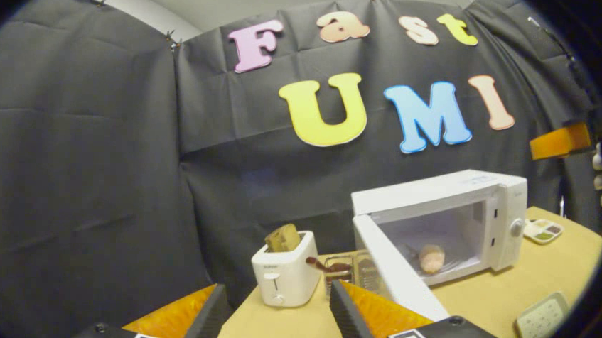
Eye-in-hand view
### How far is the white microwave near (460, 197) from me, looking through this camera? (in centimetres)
40.1 cm.

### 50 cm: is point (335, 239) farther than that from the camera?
Yes.

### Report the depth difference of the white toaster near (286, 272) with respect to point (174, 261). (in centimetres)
-20.7 cm.

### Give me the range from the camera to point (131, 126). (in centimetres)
65.9 cm.

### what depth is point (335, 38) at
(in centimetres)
91.9 cm.

